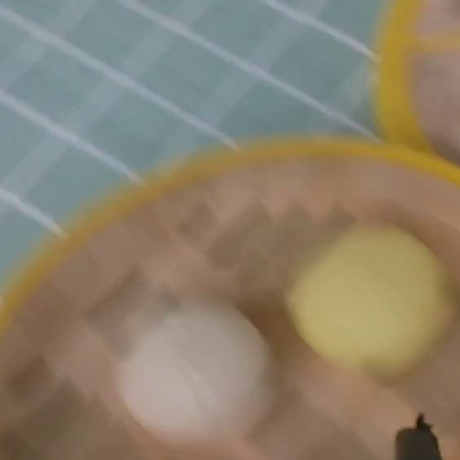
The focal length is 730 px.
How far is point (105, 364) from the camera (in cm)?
29.9
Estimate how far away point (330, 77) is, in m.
0.39
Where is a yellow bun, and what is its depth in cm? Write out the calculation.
Location: (371, 307)
Endpoints: (321, 354), (427, 248)
Size in pixels = sqrt((427 - 321)**2 + (354 - 248)**2) = 150 px
Real size ~ 5.8 cm
Depth = focal length * real size / size in pixels = 730 * 5.8 / 150 = 28.2 cm
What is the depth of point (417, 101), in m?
0.35
